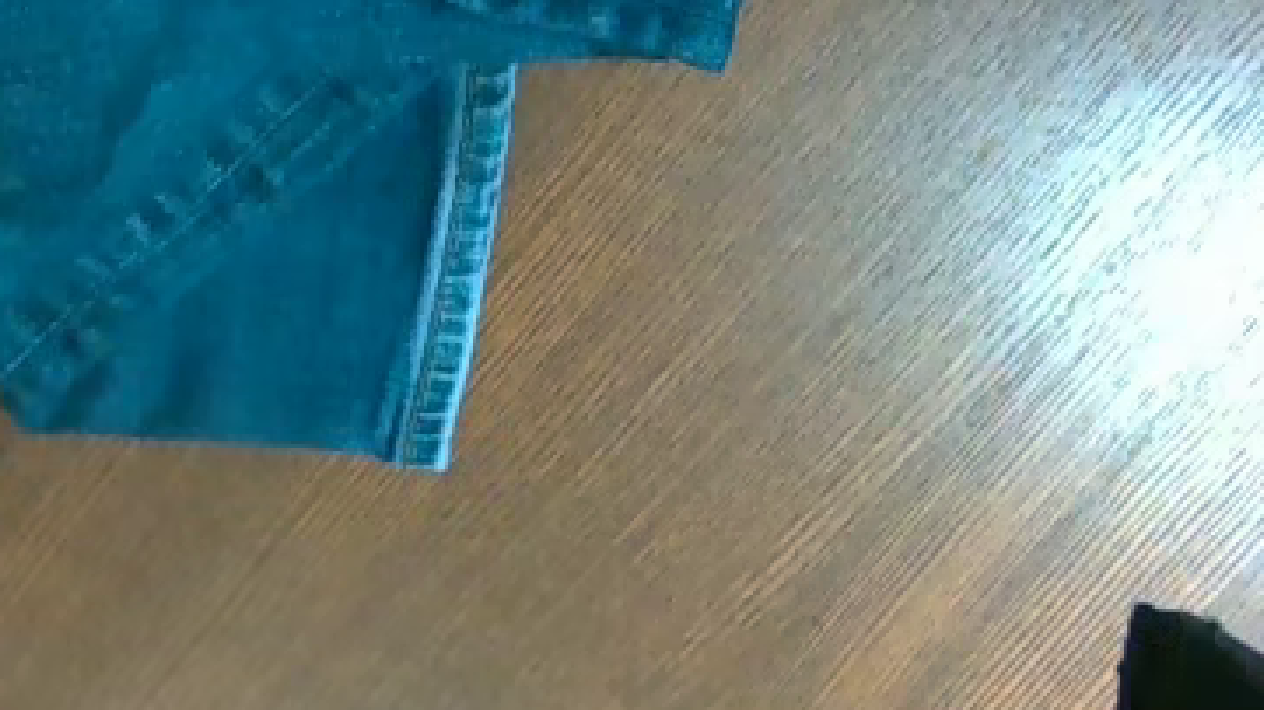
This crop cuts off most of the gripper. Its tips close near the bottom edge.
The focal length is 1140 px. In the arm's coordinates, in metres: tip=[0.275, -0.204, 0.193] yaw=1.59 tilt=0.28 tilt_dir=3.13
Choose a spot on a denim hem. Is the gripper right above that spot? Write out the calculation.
Denim hem: pixel (449, 320)
Going straight down, the gripper lands at: (501, 288)
Error right in the image ≈ -0.013 m
Error up in the image ≈ -0.007 m
Image right, in the arm's axes = (cos(yaw), sin(yaw)) = (cos(1.59), sin(1.59)) = (-0.019, 1.000)
Image up, in the arm's axes = (-sin(yaw), cos(yaw)) = (-1.000, -0.019)
Move = error right × image right + error up × image up = -0.013 × (-0.019, 1.000) + (-0.007) × (-1.000, -0.019) = (0.007, -0.013) m
New position = tip + move = (0.275, -0.204) + (0.007, -0.013) = (0.282, -0.217) m
Distance to move = √(0.007² + (-0.013)²) = 0.015 m
Lined up (within 0.02 m)? 0.015 < 0.02, so yes
